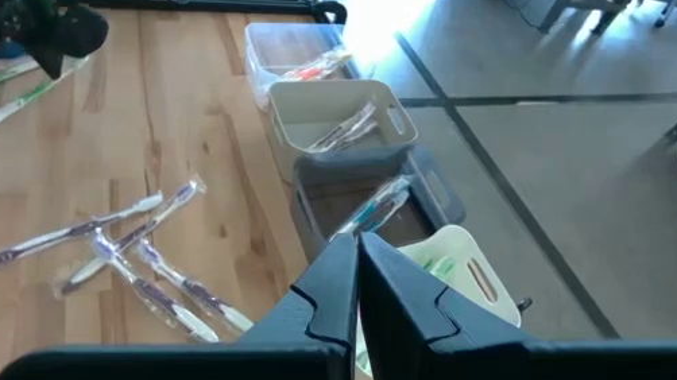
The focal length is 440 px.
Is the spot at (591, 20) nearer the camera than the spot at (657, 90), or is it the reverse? The spot at (657, 90)
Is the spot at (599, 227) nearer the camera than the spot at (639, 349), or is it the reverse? The spot at (639, 349)
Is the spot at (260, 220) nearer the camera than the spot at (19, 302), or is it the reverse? The spot at (19, 302)
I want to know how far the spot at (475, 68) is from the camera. ~2.66 m
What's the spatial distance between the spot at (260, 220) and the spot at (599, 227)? ~1.92 m
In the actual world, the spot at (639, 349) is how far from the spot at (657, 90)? ~3.76 m
